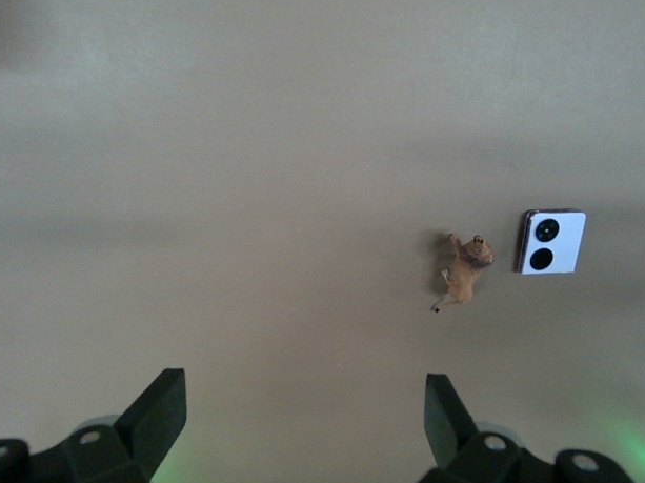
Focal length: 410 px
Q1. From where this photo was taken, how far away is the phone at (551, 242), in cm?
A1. roughly 50.8 centimetres

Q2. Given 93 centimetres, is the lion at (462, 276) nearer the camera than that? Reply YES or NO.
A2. YES

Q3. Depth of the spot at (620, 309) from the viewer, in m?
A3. roughly 0.569 metres

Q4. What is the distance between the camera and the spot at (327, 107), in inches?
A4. roughly 17.9 inches

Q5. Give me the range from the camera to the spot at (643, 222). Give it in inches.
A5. roughly 20.7 inches

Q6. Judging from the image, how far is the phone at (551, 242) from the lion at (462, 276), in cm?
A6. roughly 13.3 centimetres

